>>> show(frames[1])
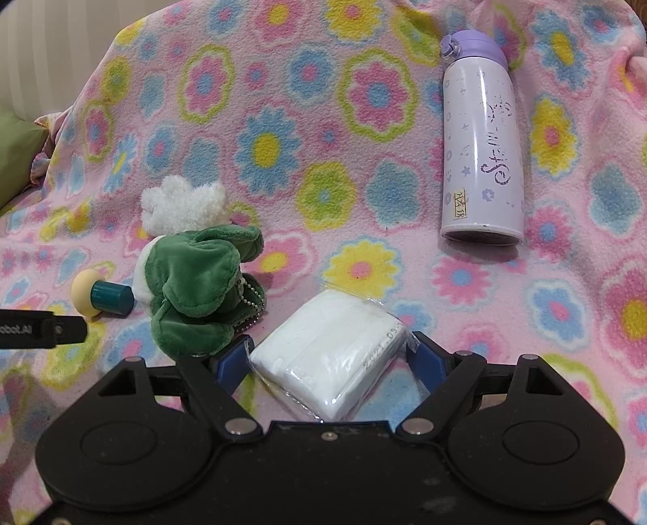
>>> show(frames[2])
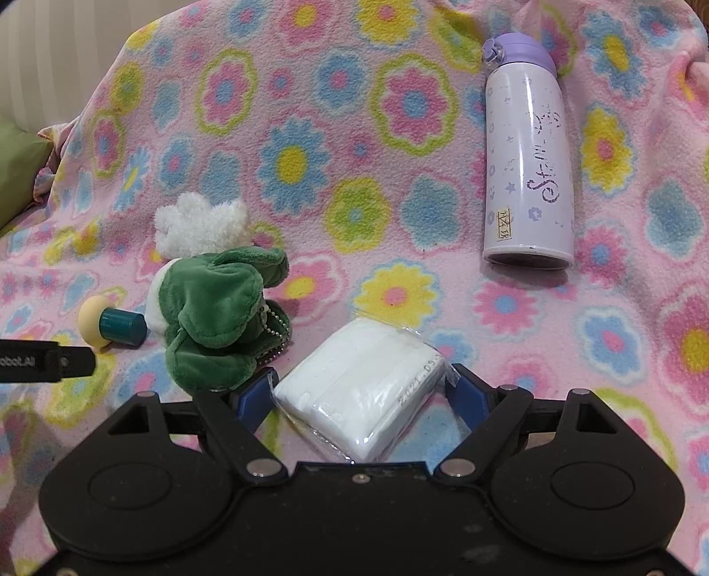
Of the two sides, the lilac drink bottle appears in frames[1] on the right.
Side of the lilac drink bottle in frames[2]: right.
